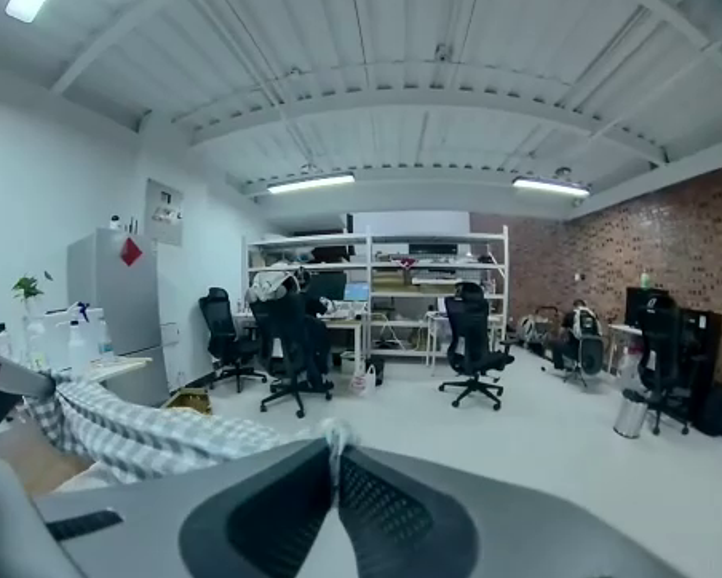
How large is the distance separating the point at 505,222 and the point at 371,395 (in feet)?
17.642

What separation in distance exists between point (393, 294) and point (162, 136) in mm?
3089

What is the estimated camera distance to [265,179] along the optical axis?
347.1cm

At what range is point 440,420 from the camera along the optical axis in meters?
1.710

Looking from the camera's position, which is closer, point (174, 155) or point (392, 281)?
point (174, 155)

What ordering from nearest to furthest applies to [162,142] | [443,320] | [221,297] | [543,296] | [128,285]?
[128,285], [162,142], [221,297], [443,320], [543,296]

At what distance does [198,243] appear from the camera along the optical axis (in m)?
2.258

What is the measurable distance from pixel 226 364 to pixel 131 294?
5.386 ft

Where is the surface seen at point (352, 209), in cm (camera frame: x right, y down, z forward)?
(-12.8, -128.0, 385.2)

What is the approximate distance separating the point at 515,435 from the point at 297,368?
69.87 inches

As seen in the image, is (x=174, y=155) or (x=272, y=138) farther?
(x=272, y=138)

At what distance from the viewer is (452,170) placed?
3.246 meters

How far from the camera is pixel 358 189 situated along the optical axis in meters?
3.746

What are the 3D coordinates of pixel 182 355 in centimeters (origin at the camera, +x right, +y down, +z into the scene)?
(-173.1, 60.2, 189.5)

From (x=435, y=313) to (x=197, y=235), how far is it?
2884 mm

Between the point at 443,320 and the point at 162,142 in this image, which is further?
the point at 443,320

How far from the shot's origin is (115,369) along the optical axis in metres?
0.639

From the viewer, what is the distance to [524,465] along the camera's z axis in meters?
1.129

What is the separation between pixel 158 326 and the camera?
4.557 ft

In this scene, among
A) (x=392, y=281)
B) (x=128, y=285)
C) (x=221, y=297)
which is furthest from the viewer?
(x=392, y=281)

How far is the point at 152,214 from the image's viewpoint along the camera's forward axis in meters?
1.649

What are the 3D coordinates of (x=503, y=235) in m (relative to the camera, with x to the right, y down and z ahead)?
(1.910, -0.752, 3.037)

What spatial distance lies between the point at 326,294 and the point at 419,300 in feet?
4.679
